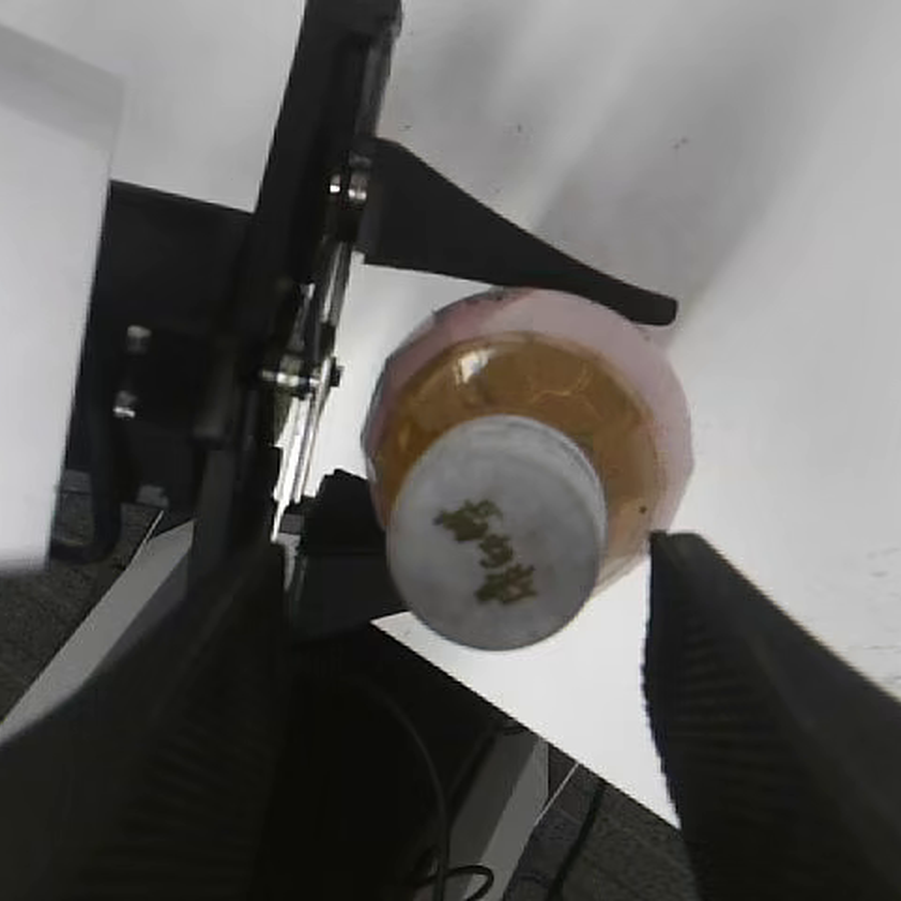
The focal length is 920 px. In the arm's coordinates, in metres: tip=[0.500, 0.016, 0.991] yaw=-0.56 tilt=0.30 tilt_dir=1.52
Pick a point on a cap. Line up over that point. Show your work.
Cap: pixel (492, 532)
Spot straight below the gripper: (469, 607)
Error right in the image ≈ 0.003 m
Error up in the image ≈ 0.010 m
Image right, in the arm's axes = (cos(yaw), sin(yaw)) = (cos(-0.56), sin(-0.56)) = (0.847, -0.531)
Image up, in the arm's axes = (-sin(yaw), cos(yaw)) = (0.531, 0.847)
Move = error right · image right + error up · image up = 0.003 · (0.847, -0.531) + 0.010 · (0.531, 0.847) = (0.008, 0.007) m
New position = tip + move = (0.500, 0.016) + (0.008, 0.007) = (0.508, 0.023) m
Length of the move = √(0.008² + 0.007²) = 0.011 m
Lined up before moving (within 0.02 m)? 0.011 < 0.02, so yes
